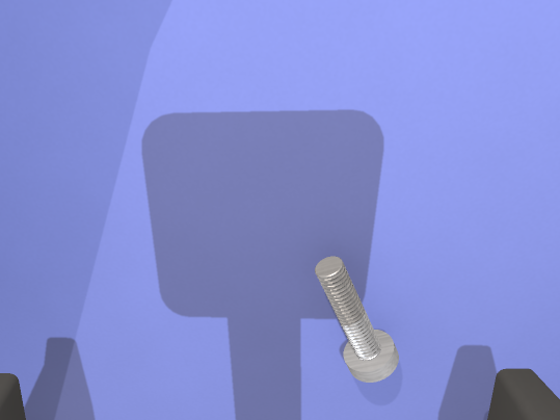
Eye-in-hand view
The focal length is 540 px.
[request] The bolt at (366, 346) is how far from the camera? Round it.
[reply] 11 centimetres.
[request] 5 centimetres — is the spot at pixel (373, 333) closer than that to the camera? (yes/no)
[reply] No.
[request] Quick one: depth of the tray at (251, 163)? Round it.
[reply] 10 centimetres.
